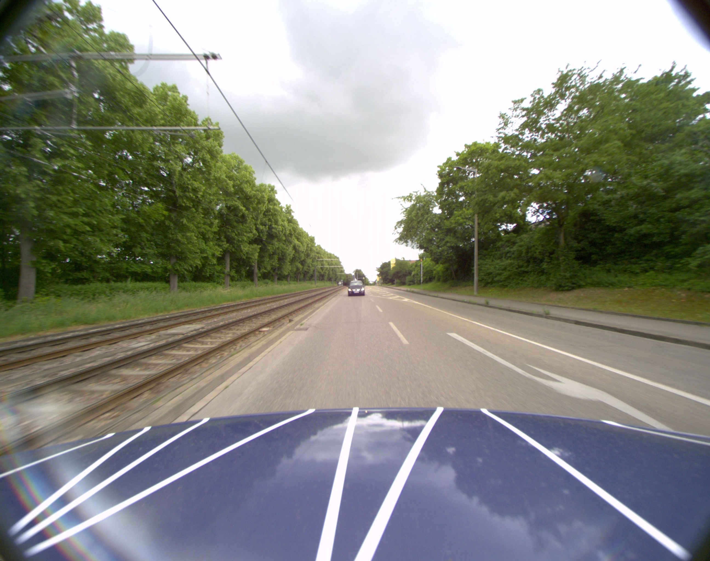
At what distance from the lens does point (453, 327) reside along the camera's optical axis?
332 inches

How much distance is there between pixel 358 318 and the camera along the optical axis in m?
10.7

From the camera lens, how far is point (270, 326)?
31.9 feet

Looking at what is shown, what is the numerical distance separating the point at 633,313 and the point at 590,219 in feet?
24.0

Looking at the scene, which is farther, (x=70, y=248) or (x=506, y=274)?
(x=506, y=274)

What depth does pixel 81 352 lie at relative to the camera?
6.22 m

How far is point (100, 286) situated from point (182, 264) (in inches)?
203

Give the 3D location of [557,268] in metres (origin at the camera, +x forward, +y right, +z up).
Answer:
(15.24, 12.27, 0.88)

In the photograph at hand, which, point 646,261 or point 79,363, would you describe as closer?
point 79,363

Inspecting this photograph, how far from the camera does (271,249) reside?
3365cm

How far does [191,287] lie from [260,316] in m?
11.7

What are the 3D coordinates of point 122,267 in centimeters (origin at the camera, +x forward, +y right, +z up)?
(1502, -1410, 96)

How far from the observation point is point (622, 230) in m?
12.5

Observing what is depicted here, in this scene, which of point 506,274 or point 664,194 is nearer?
point 664,194

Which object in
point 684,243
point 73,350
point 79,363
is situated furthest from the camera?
point 684,243

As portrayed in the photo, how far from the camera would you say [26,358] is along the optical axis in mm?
6200

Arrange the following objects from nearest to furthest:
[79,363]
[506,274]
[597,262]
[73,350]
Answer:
1. [79,363]
2. [73,350]
3. [597,262]
4. [506,274]

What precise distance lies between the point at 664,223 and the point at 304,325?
15.8 meters

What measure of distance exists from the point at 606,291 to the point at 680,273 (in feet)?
7.97

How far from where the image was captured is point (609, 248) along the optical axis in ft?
43.7

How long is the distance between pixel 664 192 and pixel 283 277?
49.3 metres

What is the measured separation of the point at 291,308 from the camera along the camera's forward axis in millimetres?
16905

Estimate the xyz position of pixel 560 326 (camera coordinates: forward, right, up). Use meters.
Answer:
(8.72, 7.12, -1.53)
